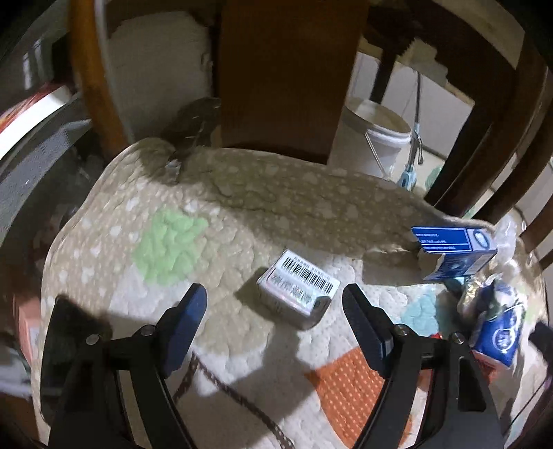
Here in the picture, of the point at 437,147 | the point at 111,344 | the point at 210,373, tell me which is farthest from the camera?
the point at 437,147

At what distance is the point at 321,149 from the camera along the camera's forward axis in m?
0.156

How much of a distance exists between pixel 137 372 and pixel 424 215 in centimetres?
21.9

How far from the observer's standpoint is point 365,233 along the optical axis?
7.59 inches

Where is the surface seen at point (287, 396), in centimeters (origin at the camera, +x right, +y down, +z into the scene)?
(0.8, 11.8, 11.5)

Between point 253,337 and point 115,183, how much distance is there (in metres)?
0.210

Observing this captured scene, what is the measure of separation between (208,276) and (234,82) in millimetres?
153

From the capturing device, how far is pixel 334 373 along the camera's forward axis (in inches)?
4.97

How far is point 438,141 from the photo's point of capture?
110.3 centimetres

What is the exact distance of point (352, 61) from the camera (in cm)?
9.9

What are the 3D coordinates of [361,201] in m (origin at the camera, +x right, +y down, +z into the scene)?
(0.076, -0.025, 0.175)

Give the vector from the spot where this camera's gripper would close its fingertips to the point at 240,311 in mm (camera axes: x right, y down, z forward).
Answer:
(-26, 28, 22)

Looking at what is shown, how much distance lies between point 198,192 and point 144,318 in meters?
0.134

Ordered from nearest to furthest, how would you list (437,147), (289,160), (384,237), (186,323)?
(186,323) → (289,160) → (384,237) → (437,147)

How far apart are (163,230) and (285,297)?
13.6 cm

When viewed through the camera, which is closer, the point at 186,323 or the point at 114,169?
the point at 186,323

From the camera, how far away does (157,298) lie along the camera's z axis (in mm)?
149

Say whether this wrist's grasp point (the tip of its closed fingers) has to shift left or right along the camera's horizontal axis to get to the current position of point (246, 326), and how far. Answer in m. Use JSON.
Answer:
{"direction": "left", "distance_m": 0.021}

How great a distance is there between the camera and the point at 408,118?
107.7 cm

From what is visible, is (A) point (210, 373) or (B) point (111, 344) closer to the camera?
(B) point (111, 344)

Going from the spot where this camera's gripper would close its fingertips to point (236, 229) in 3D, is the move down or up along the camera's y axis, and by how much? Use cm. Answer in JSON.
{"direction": "up", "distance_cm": 3.5}

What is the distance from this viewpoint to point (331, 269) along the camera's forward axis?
0.182m

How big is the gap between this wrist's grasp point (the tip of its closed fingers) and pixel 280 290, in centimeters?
0.6

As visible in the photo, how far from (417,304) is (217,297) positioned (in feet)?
0.599

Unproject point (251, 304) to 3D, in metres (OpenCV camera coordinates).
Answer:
(-0.019, 0.058, 0.157)

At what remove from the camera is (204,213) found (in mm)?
201
